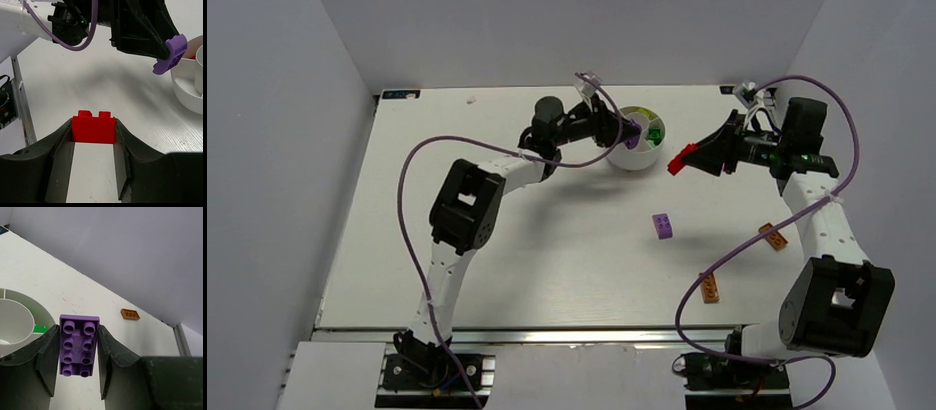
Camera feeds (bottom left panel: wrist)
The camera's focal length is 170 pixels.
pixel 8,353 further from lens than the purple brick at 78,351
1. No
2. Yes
2
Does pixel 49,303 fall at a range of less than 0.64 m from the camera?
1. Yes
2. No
1
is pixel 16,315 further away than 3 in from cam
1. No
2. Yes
2
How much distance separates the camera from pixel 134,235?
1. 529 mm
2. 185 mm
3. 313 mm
1
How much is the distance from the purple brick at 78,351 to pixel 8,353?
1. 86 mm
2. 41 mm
1
